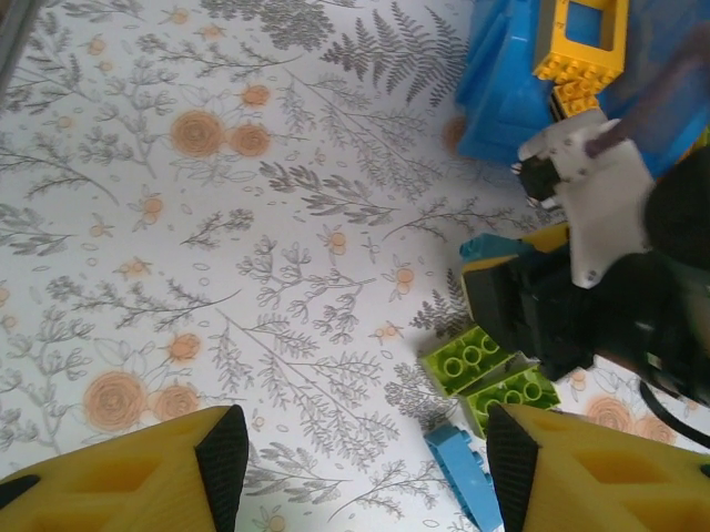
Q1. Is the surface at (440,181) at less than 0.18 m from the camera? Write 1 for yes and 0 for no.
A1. 0

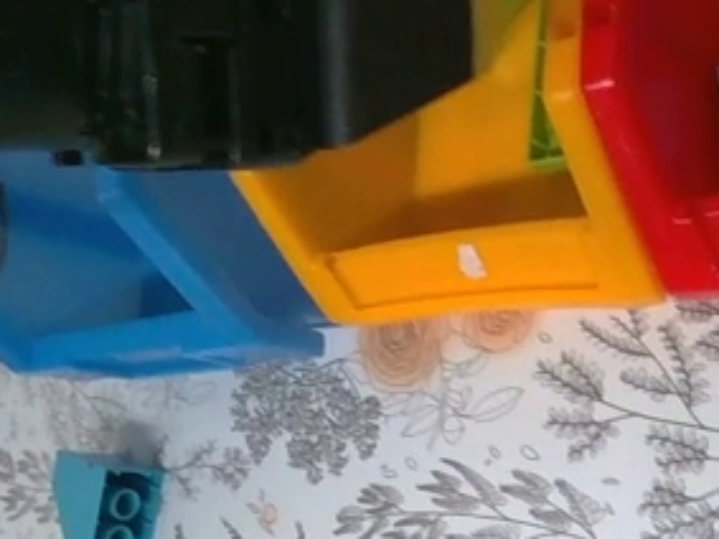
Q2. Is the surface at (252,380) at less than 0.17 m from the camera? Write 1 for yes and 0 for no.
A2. 0

